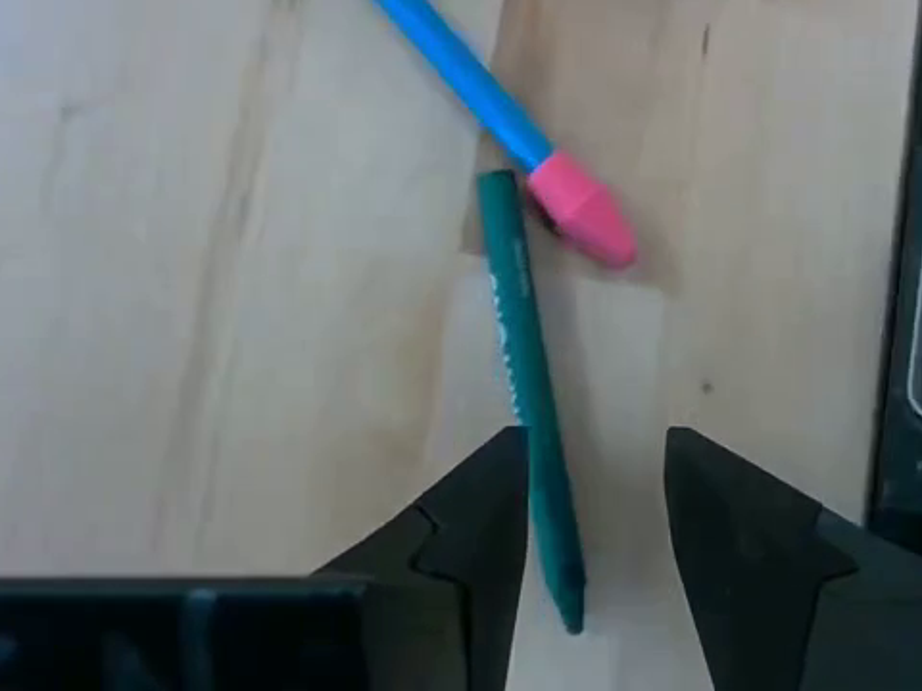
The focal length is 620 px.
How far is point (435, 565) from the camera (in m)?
0.061
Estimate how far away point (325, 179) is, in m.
0.118
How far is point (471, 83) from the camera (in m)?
0.117
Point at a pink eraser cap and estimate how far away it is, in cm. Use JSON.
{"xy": [577, 200], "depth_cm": 11.9}
